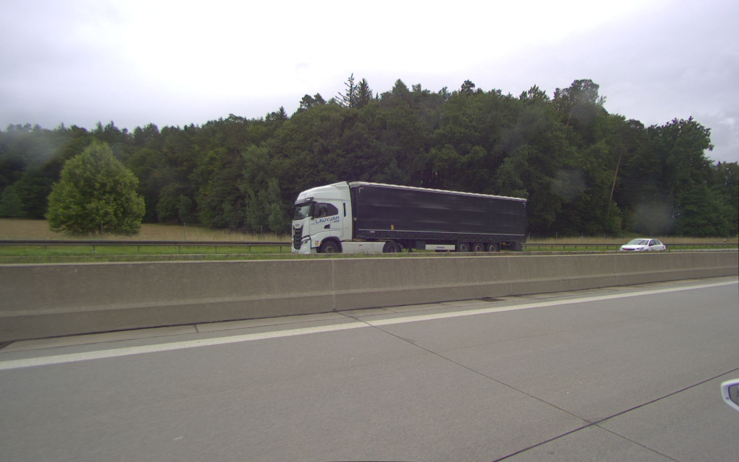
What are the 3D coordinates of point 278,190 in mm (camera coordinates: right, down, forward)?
(-19418, -8492, 77965)

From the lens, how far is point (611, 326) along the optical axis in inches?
246

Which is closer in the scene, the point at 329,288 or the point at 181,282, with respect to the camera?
the point at 181,282

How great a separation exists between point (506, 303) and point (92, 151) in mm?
32470

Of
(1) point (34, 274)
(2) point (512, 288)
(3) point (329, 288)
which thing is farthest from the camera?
(2) point (512, 288)

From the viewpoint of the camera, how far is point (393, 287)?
8.14 m

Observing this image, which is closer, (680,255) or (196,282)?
(196,282)

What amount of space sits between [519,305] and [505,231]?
1945cm

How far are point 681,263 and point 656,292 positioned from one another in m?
6.66

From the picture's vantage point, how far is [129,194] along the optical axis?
29465 millimetres

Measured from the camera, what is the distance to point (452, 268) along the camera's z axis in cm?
906

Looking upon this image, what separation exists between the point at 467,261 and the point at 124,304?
706 cm

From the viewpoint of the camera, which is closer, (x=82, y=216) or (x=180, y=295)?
(x=180, y=295)

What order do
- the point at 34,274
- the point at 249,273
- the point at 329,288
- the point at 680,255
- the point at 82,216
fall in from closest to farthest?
the point at 34,274 → the point at 249,273 → the point at 329,288 → the point at 680,255 → the point at 82,216

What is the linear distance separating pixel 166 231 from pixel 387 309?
74.4 feet

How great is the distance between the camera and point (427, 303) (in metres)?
8.04

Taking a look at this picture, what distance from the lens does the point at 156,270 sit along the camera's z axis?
19.6 ft

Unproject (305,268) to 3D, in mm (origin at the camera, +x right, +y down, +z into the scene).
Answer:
(-1284, 645, 7238)

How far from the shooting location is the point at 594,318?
22.3 feet

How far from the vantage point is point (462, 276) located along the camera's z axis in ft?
30.2

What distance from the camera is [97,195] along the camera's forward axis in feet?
92.1

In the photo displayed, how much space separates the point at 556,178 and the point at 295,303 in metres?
67.4

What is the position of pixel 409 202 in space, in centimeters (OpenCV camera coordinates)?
(219, -179, 2228)
